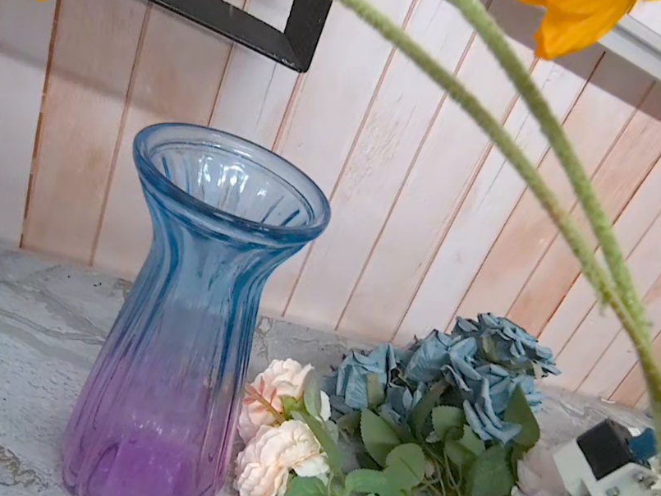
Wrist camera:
Estimate the true distance between the surface at (x=158, y=489) and the surface at (x=240, y=80). In m, please.
0.352 meters
What depth would a depth sensor at the camera report for the surface at (x=72, y=205) in m?
0.545 meters
Find the depth of the surface at (x=311, y=443). In m, please.
0.381 meters
Tell me the distance between the surface at (x=569, y=391) and the surface at (x=311, y=443). In m, please.
0.564 meters
When you look at this photo, can you tell me which of the two, the surface at (x=635, y=193) or the surface at (x=240, y=80), is positioned farther away from the camera that took it?
the surface at (x=635, y=193)
quick check: the surface at (x=35, y=378) or the surface at (x=158, y=489) closer to cam?
the surface at (x=158, y=489)
